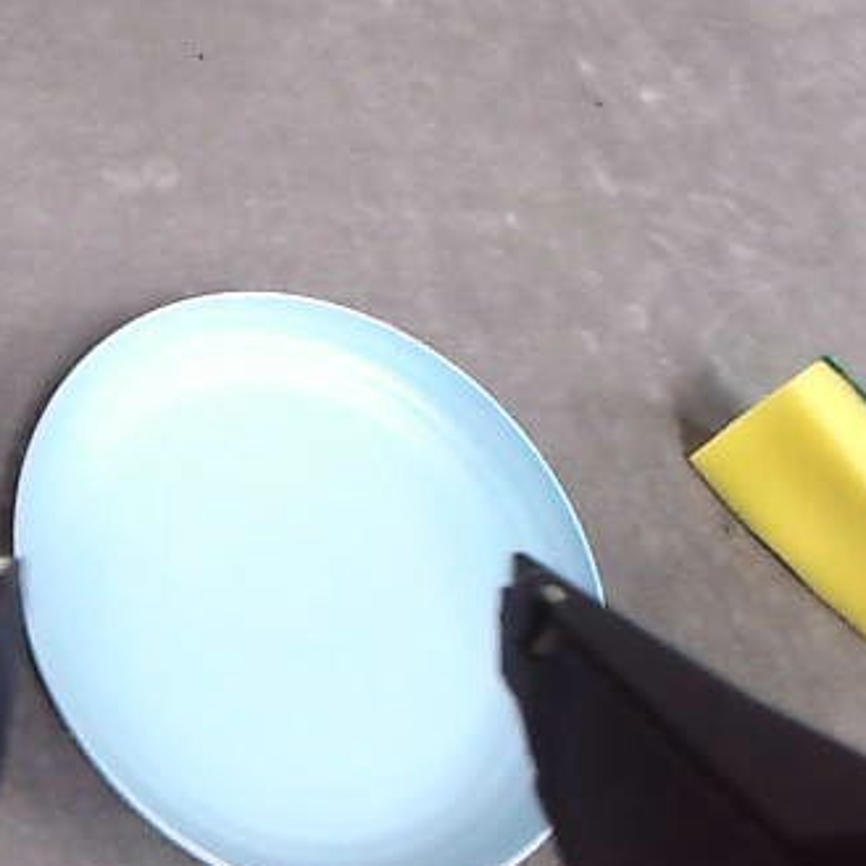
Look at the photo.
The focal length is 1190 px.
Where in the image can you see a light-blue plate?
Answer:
(285, 596)
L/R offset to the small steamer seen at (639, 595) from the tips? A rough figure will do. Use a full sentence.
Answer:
I don't see the small steamer anywhere in the frame.
